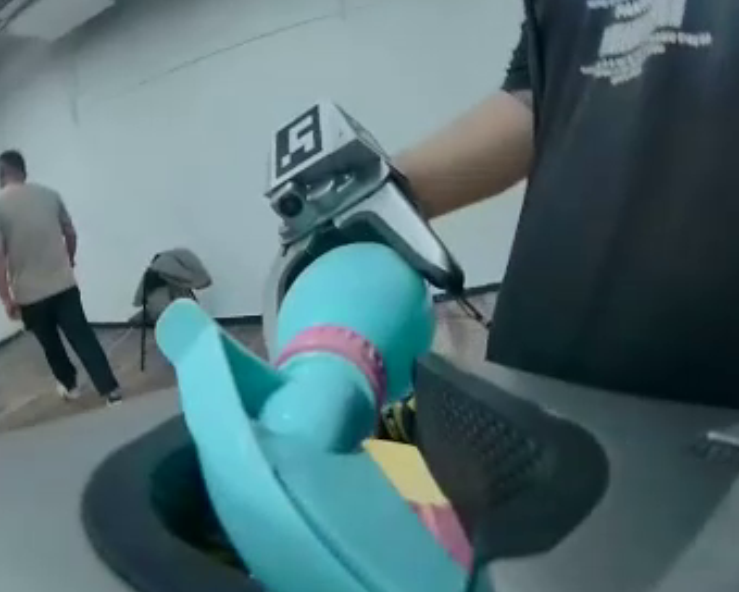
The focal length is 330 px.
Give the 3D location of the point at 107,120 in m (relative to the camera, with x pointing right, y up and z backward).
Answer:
(-2.600, 1.551, -2.324)

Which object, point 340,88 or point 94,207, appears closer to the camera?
point 340,88

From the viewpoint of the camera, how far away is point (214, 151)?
94.50 inches

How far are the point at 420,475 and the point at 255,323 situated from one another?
281.0 centimetres

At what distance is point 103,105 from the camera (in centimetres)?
225.7

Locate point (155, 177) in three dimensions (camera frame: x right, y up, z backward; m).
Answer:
(-2.002, 1.000, -2.541)

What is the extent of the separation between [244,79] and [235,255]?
1546 millimetres

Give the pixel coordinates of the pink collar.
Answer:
(333, 342)

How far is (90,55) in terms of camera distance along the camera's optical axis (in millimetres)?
2024

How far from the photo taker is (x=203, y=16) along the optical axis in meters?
1.873

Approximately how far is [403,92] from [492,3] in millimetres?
1024

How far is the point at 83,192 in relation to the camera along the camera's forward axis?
8.796 feet

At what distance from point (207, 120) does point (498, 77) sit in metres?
2.430

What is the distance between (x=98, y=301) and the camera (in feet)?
10.696

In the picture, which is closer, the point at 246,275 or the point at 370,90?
the point at 370,90

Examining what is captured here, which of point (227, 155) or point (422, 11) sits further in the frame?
point (227, 155)

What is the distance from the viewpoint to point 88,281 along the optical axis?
3.163 meters

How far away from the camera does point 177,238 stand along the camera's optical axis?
2789 mm
